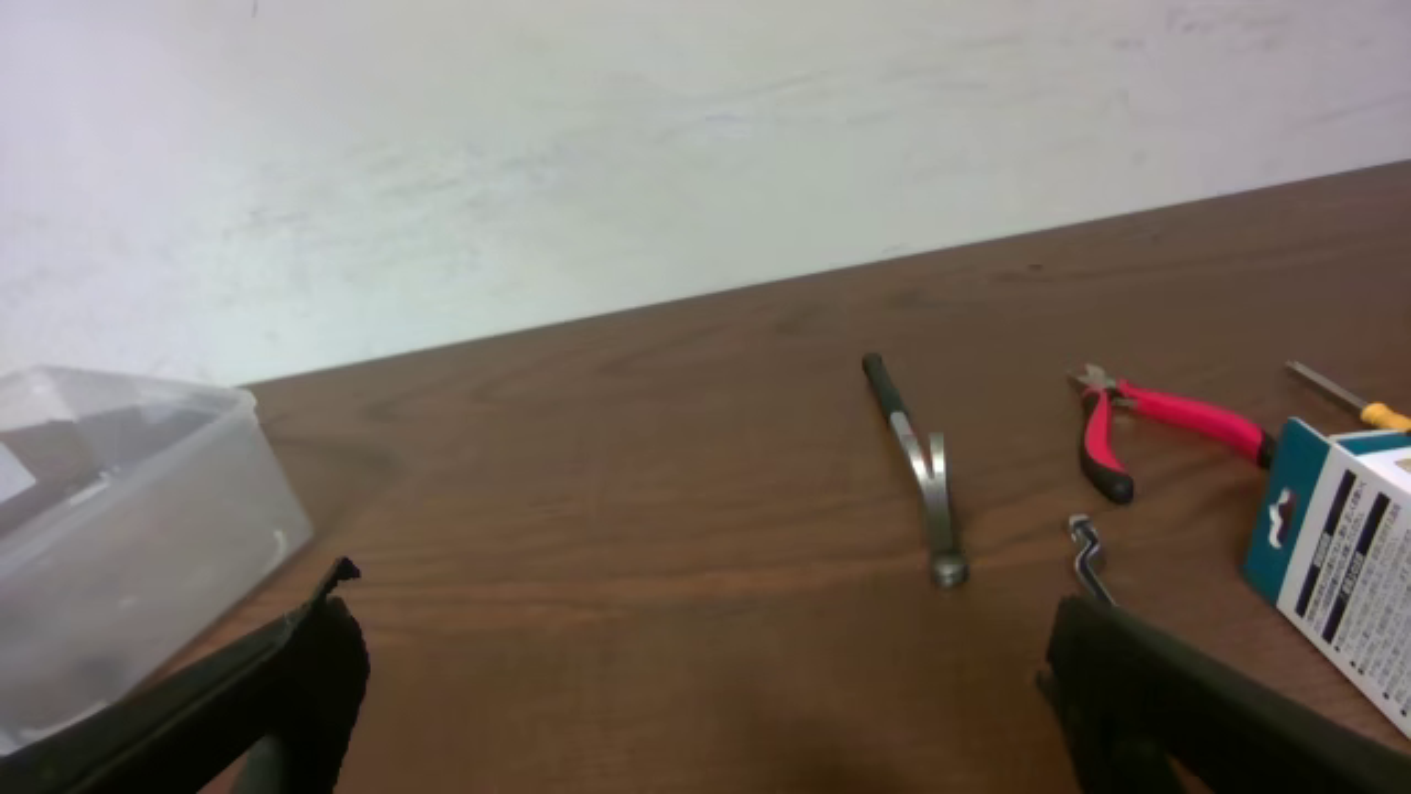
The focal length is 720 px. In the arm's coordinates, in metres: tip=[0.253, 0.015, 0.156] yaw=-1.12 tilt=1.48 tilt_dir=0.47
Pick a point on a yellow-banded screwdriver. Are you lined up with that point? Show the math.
Yellow-banded screwdriver: pixel (1374, 415)
Where the gripper would land if lowered vertically: below the picture
Offset right in the picture ≈ 0.267 m
Offset up in the picture ≈ 0.206 m
Picture right, in the arm's axes = (cos(yaw), sin(yaw)) = (cos(-1.12), sin(-1.12)) = (0.436, -0.900)
Picture up, in the arm's axes = (-sin(yaw), cos(yaw)) = (0.900, 0.436)
Move = offset right · picture right + offset up · picture up = 0.267 · (0.436, -0.900) + 0.206 · (0.900, 0.436) = (0.302, -0.150) m
New position = tip + move = (0.253, 0.015) + (0.302, -0.150) = (0.555, -0.135) m
Distance to move = √(0.302² + (-0.150)²) = 0.337 m
Lined up (within 0.02 m)? 0.337 ≥ 0.02, so no
